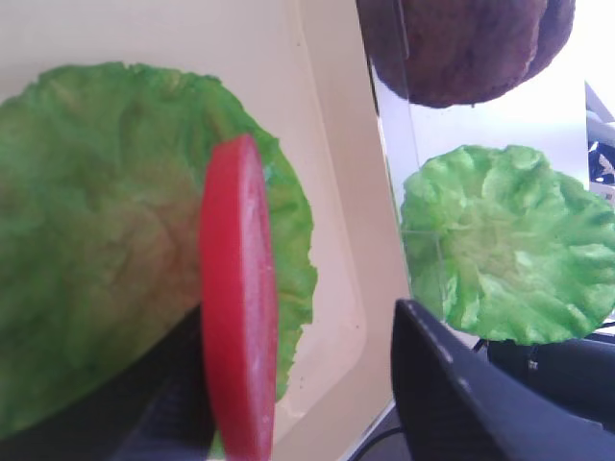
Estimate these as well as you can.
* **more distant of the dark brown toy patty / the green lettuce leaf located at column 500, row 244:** The green lettuce leaf.
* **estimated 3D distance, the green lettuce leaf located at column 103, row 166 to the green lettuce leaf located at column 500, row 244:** 0.203 metres.
